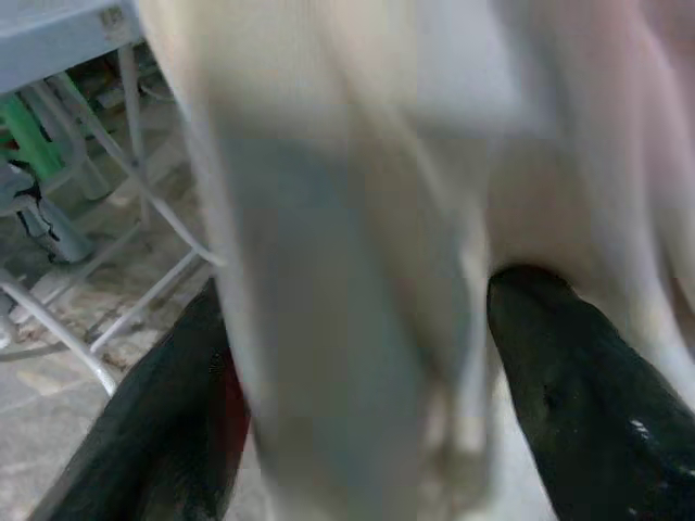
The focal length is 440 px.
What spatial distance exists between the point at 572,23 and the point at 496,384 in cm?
7.0

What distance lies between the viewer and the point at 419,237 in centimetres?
8.3

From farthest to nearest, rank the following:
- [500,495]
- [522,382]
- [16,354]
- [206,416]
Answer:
[16,354], [500,495], [522,382], [206,416]

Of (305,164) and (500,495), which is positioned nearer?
(305,164)

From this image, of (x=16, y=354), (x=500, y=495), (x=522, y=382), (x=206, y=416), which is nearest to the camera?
(x=206, y=416)

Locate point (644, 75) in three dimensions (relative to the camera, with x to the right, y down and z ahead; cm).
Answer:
(4.8, -3.0, 7.2)

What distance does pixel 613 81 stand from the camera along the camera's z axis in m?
0.07

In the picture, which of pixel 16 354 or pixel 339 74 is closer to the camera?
pixel 339 74

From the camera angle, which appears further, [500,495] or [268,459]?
[500,495]

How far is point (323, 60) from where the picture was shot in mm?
69

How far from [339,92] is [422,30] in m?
0.02

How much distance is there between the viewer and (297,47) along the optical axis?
0.219ft

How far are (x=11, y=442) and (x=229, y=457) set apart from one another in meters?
1.10

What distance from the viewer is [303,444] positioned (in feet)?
0.23

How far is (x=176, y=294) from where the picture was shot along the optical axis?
113.5 centimetres

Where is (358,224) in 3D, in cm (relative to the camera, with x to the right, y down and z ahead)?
(0.1, -0.6, 7.6)

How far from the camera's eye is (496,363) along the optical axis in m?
0.09

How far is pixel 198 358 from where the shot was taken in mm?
61

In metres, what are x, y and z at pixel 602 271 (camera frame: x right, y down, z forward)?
(0.048, 0.002, 0.086)

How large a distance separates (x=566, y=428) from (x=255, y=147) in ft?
0.21

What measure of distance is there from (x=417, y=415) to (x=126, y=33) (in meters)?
0.60

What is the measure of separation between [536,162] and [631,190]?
1.7 cm

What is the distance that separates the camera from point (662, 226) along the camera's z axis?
83 mm
